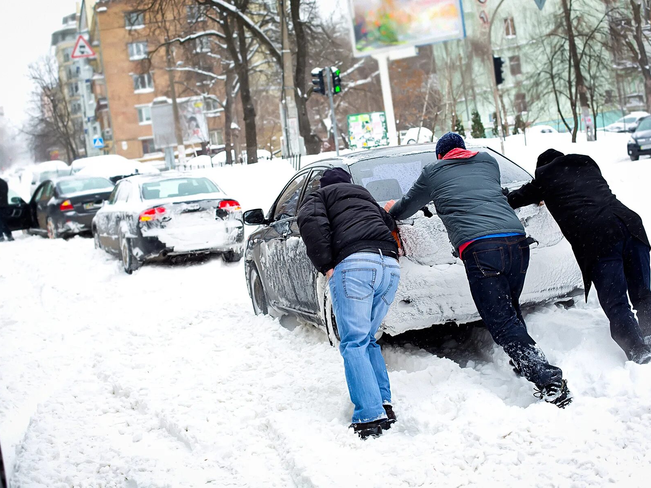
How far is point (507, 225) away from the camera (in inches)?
183

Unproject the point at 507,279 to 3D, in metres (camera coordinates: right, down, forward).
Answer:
(1.10, 0.21, 4.67)

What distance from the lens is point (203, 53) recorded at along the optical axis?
38.3 meters

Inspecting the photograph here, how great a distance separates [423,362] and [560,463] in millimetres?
1826

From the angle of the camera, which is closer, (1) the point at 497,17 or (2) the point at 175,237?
(2) the point at 175,237

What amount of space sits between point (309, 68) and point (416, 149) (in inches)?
1441

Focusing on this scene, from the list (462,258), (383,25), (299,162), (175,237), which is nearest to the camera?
(462,258)

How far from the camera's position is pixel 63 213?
17.1 meters

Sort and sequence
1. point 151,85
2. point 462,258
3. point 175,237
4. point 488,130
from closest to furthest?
point 462,258 → point 175,237 → point 488,130 → point 151,85

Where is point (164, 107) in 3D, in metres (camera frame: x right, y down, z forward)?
(-8.23, -6.99, 39.82)

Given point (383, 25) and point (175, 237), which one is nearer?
point (175, 237)

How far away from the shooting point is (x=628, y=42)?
42.0 m

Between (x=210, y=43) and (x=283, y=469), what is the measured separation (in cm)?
4212

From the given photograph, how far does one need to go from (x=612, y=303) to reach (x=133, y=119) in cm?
6519

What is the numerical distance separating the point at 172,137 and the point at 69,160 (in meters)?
32.6

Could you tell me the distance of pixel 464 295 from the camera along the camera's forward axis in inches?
203

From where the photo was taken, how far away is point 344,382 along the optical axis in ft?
18.1

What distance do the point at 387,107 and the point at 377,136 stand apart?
1205mm

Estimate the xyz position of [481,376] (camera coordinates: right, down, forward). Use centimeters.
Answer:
(102, 87, 509)

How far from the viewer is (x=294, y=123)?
22.8m

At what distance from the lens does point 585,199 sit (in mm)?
4815

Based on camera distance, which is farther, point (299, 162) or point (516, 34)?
point (516, 34)

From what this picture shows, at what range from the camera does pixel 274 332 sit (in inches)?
277
